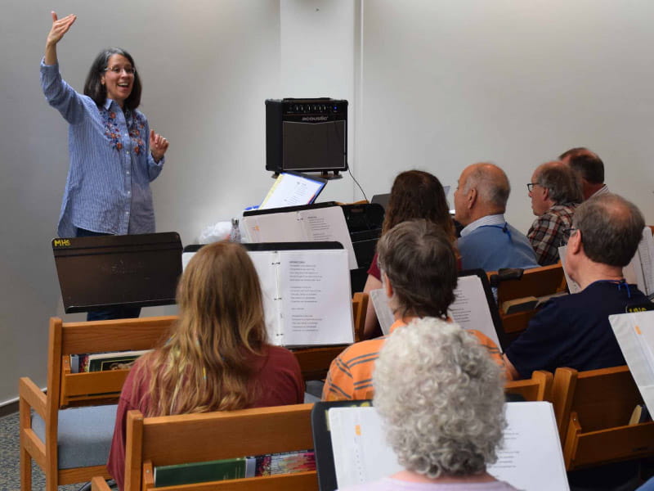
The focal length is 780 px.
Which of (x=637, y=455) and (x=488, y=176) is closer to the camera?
(x=637, y=455)

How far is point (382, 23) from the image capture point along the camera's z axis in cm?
620

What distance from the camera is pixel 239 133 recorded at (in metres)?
5.71

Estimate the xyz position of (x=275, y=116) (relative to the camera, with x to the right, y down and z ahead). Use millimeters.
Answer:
(-323, -813, 4953)

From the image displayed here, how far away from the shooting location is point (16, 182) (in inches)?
151

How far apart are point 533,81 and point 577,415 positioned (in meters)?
4.69

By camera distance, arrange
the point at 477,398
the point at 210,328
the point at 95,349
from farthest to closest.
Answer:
1. the point at 95,349
2. the point at 210,328
3. the point at 477,398

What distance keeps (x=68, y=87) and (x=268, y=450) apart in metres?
2.51

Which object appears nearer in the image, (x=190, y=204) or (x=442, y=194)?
(x=442, y=194)

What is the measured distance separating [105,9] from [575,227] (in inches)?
119

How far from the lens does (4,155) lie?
375cm

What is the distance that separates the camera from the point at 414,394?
3.66 feet

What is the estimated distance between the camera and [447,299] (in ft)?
6.64

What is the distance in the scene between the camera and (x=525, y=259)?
3.16m

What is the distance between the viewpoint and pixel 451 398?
43.7 inches

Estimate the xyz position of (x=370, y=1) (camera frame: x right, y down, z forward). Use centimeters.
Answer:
(34, -192, 616)

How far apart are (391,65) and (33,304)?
3.49m

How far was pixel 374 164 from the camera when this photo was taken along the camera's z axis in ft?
20.8

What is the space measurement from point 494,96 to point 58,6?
3532 mm

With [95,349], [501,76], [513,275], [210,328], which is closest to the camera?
[210,328]

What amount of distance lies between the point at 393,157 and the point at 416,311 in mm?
4429

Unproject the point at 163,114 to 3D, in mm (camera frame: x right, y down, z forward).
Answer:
(-1007, -811, 4844)

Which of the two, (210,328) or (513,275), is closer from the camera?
(210,328)
